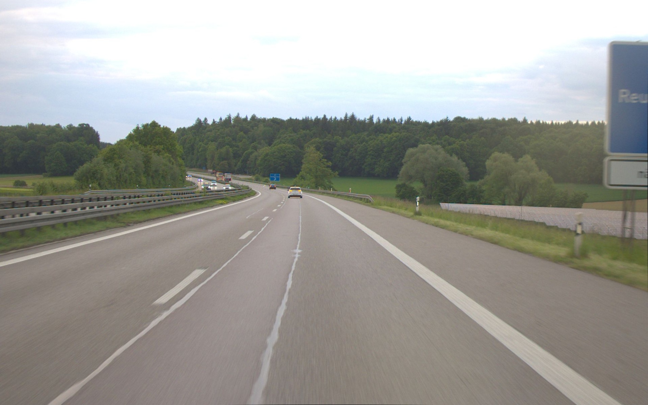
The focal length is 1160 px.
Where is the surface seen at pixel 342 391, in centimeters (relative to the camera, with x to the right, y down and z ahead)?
(15, 140, 846)

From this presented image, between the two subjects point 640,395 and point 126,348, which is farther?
point 126,348

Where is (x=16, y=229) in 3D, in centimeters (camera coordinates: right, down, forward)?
(-720, 72, 2723)

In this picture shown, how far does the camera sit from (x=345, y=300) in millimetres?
15106

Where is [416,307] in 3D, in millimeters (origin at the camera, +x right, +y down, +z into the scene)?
(1177, 1343, 14346)

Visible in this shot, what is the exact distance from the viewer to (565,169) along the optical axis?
1031 inches

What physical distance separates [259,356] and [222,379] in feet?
3.76

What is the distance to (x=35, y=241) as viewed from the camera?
92.6 ft

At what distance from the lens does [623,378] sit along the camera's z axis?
914 cm

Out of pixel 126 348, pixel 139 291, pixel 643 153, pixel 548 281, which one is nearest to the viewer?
pixel 126 348

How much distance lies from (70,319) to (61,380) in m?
4.15

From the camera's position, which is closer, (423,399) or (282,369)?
(423,399)

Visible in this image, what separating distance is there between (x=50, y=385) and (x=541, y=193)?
1868 cm

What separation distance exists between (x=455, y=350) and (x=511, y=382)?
67.5 inches

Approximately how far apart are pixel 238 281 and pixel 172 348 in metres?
7.27

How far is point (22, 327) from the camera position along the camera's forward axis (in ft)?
39.9

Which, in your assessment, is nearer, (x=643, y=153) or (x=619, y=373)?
(x=619, y=373)

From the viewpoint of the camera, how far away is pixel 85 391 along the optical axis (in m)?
8.46

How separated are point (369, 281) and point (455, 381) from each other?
9193mm

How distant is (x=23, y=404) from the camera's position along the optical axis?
7.97 m

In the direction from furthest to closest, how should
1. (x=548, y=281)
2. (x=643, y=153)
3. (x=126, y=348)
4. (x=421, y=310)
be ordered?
(x=643, y=153) > (x=548, y=281) > (x=421, y=310) > (x=126, y=348)

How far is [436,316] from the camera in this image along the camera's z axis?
13.4 m

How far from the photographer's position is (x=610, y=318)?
13313mm
